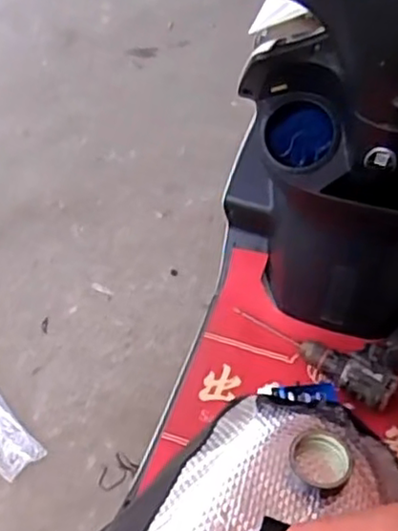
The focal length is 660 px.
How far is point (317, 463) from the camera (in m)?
0.517
